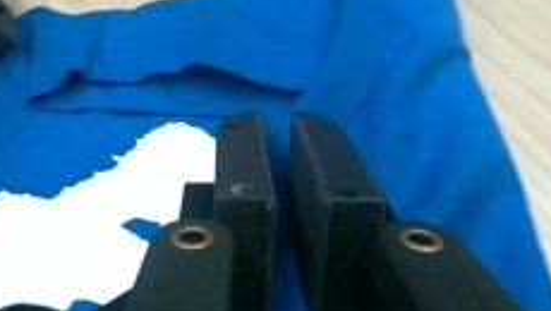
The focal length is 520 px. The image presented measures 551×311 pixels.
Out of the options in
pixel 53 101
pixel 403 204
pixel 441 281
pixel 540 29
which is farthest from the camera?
pixel 540 29

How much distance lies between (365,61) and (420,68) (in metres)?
0.02

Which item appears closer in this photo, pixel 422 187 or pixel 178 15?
pixel 422 187

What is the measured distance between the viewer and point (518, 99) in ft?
0.59

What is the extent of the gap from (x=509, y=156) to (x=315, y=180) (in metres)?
0.09

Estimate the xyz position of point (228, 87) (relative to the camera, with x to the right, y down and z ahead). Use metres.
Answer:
(-0.015, -0.022, 0.168)

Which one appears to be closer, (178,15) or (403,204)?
(403,204)

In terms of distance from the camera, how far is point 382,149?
0.15 m

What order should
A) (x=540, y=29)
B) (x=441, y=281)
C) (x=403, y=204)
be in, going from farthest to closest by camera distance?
(x=540, y=29), (x=403, y=204), (x=441, y=281)

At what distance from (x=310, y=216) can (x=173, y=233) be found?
0.02 m

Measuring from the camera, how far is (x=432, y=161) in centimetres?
15.2

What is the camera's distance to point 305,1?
0.603 ft

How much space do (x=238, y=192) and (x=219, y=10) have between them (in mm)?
113

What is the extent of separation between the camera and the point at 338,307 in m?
0.08

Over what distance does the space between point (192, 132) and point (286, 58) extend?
0.129ft

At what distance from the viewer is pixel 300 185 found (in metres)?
0.09

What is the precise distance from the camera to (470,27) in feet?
0.65

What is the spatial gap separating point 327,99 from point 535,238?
67mm

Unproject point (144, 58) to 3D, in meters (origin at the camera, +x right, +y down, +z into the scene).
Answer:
(-0.044, -0.032, 0.169)

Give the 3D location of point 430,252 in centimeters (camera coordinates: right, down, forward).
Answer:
(1.9, 1.2, 6.9)

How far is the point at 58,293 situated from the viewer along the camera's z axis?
0.437 feet

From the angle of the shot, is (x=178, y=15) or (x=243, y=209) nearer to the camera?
(x=243, y=209)

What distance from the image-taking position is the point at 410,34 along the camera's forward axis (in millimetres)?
176
